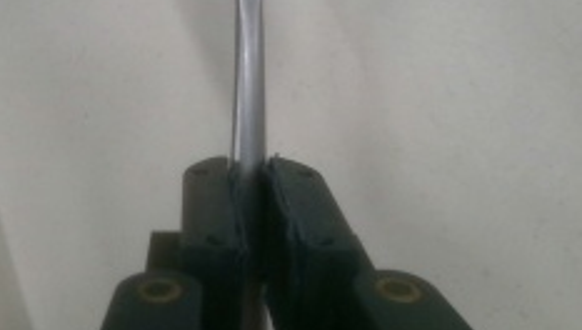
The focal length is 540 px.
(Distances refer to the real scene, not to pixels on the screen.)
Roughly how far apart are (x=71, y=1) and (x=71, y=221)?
6.8 centimetres

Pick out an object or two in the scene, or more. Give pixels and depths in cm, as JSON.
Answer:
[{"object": "fork", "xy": [251, 16], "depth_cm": 9.7}]

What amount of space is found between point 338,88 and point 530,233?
5.5 cm

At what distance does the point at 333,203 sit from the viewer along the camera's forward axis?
8.8 centimetres

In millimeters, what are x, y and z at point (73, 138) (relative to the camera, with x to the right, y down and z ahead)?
(-64, -8, 152)

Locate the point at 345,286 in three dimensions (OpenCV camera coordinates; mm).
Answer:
(7, 16, 75)

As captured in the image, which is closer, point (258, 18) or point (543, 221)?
point (258, 18)

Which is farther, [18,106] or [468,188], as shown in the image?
[18,106]

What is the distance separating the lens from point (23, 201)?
0.495 feet

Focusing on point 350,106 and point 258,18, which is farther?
point 350,106

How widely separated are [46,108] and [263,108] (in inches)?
3.54

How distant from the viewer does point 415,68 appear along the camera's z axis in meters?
0.141

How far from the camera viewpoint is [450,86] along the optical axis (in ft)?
0.458

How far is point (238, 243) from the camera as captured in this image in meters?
0.077

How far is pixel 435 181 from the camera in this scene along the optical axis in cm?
13.7

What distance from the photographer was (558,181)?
134 mm

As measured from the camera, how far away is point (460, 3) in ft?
0.466

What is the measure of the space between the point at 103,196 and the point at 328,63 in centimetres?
7.2
